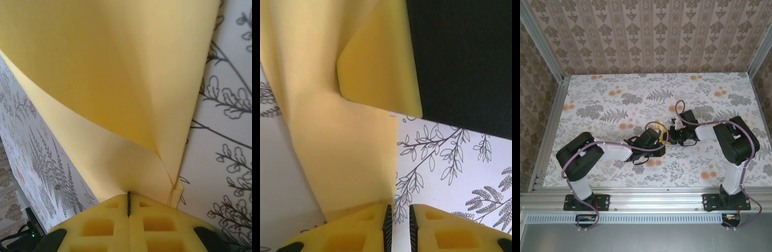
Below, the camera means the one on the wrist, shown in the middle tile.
how far the paper at pixel x=338, y=132 from the spot at x=424, y=9
(Unit: centimeters) No need to be exact. Digits only.
5
how far the spot at x=416, y=228 from the spot at x=314, y=246
(Unit: centimeters) No need to be exact. Digits only.
3
how far the spot at x=350, y=71 from the spot at x=407, y=125
(Unit: centimeters) No need to be exact. Digits only.
4
how far the spot at x=265, y=95 from the spot at x=372, y=63
(Unit: centimeters) No need to be exact. Digits only.
4
How much distance separates the camera from the spot at x=265, y=95, in centimeters? No need to be exact. Digits only.
8
Distance of the paper at pixel x=338, y=132 from the lens, in centimeters? No need to be exact. Digits only.
9
